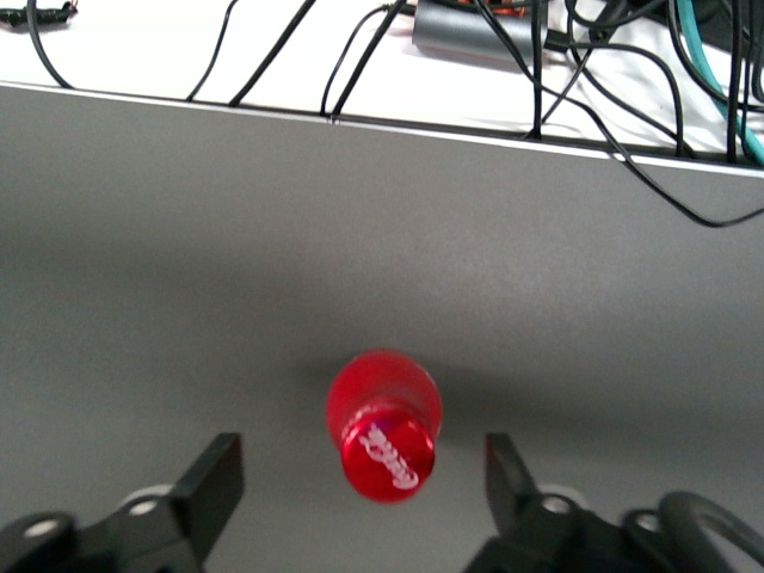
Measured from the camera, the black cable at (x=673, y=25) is 13.3 inches away.
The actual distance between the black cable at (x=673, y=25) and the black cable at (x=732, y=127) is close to 3.4 inches.
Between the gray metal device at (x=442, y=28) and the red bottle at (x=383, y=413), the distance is 11.1 inches.
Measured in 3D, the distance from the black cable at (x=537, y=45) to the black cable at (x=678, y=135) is 4.9 inches.
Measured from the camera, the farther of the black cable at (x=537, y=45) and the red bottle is the black cable.
